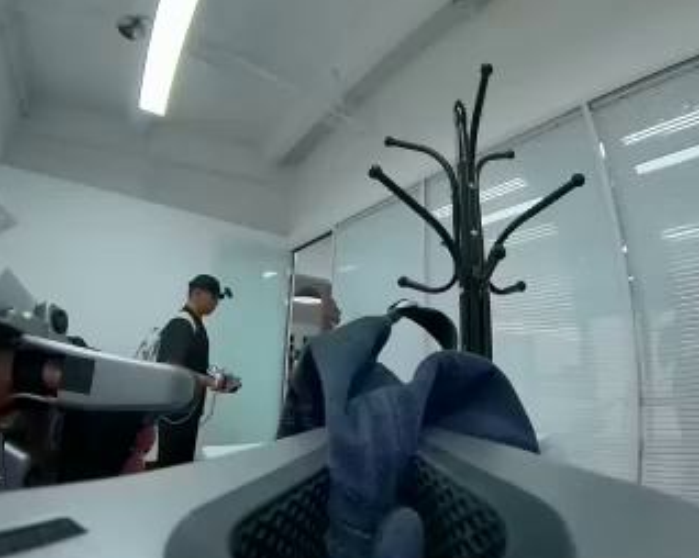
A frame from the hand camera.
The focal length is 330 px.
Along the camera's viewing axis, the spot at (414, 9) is 6 feet out.
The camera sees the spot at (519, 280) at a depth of 5 feet.
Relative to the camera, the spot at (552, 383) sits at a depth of 4 feet.
